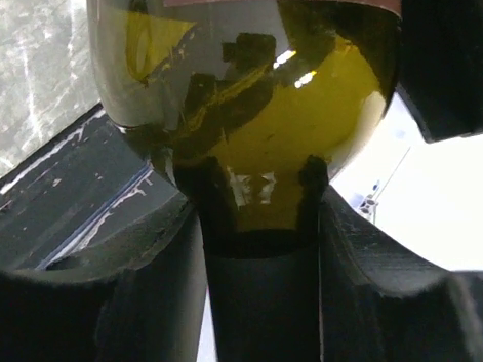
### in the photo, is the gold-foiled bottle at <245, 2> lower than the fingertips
No

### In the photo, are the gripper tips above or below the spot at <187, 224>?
Above

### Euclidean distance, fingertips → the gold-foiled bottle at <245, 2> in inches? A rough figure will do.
About 3 in

